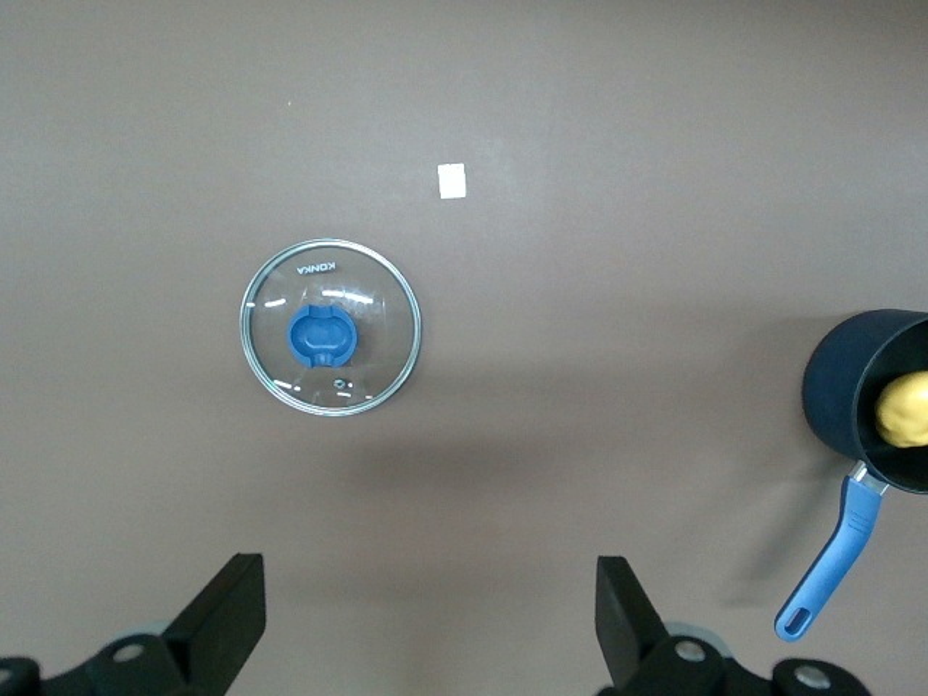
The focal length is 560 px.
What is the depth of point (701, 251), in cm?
54.5
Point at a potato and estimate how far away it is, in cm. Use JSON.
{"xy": [905, 408], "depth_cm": 51.0}
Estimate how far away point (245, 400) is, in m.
0.552
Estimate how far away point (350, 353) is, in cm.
49.3
